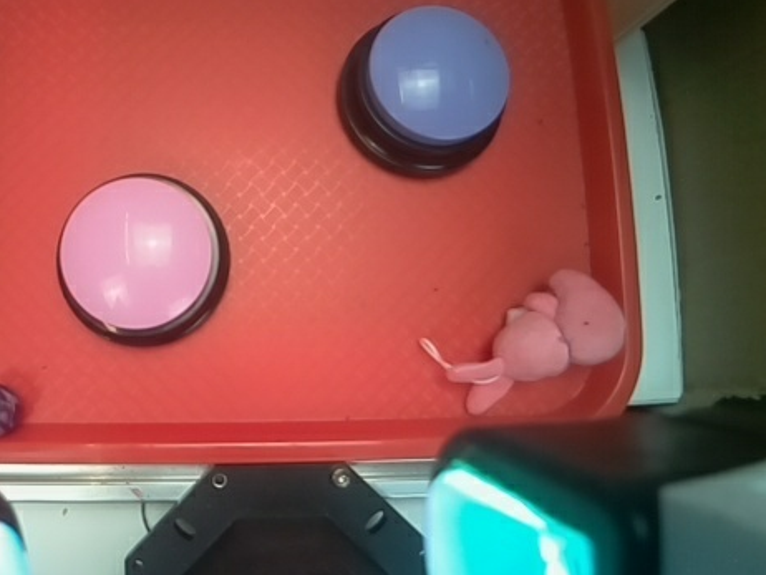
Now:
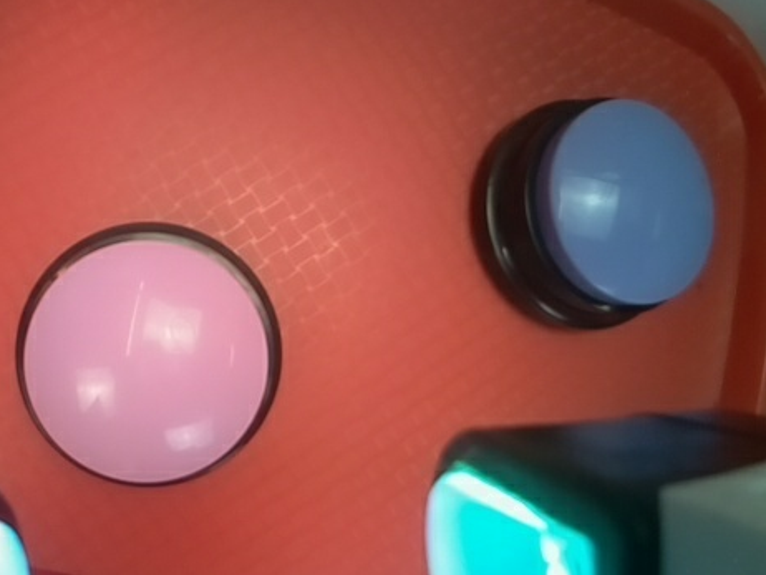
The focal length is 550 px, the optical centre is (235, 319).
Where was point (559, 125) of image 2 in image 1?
[372, 39]
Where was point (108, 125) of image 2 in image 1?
[85, 126]
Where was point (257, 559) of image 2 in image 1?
[249, 384]
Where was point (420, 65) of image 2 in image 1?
[280, 30]
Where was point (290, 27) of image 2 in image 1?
[186, 32]
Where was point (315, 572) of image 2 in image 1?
[292, 386]
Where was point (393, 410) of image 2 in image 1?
[318, 262]
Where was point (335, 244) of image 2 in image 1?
[249, 161]
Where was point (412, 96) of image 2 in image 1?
[279, 52]
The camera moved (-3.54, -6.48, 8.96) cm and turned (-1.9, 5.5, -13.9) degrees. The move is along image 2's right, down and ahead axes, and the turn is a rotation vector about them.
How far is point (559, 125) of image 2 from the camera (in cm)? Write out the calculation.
In image 1: (372, 39)
Lens distortion: too large to triangulate
Estimated depth ≈ 18.0 cm
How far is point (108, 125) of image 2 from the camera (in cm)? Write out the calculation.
In image 1: (85, 126)
Lens distortion: small
Without the rotation = (85, 126) rotated by (1.9, -5.5, 13.9) degrees = (81, 61)
Shift in y = 61 − 125 = -64 px
Pixels from centre = 61 − 319 = -258 px
Depth = (focal length × move down − pixels from centre × move ahead) ÷ shift = (550 × (-6.48) − (-258) × 8.96) ÷ (-64) = (-3564 − (-2311.68)) ÷ (-64) = -1252.32 ÷ (-64) = 19.6 cm
